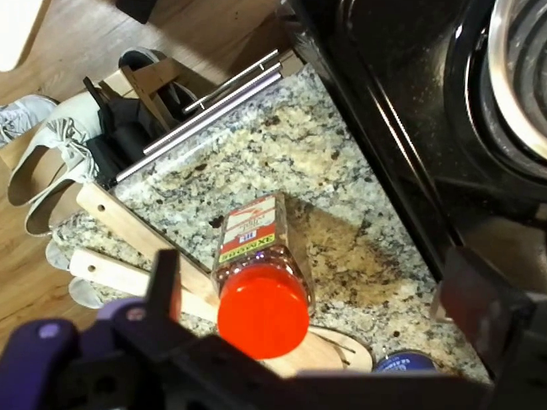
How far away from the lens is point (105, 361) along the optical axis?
10.6cm

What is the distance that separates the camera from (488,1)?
0.312 meters

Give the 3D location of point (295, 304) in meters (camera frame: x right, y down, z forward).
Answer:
(0.012, 0.058, 0.286)

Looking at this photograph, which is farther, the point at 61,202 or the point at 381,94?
the point at 61,202

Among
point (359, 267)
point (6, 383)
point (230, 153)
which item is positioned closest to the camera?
point (6, 383)

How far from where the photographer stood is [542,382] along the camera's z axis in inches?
3.55

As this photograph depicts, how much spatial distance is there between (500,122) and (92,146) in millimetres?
591

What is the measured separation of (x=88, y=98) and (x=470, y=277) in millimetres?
718

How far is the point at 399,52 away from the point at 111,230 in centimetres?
27.4

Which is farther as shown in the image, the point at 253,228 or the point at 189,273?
the point at 189,273

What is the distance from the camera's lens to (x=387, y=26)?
320mm

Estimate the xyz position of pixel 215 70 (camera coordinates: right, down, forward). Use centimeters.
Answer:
(-14.4, -32.9, 119.2)

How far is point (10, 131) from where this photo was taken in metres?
1.147

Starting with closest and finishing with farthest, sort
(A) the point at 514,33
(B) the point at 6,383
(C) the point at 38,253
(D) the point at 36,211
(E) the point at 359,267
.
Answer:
(B) the point at 6,383 < (A) the point at 514,33 < (E) the point at 359,267 < (D) the point at 36,211 < (C) the point at 38,253

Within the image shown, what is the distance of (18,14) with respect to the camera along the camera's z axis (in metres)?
0.446

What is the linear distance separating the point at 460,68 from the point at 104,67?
1.036 m

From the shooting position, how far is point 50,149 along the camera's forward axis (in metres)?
0.786

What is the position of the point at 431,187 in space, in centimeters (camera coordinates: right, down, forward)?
(11.1, -1.2, 36.0)

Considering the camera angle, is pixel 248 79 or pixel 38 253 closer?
pixel 248 79

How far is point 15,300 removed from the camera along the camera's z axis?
140.9 centimetres

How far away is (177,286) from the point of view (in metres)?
0.132

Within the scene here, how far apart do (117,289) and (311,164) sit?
8.11 inches

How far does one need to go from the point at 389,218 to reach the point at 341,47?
0.164 m
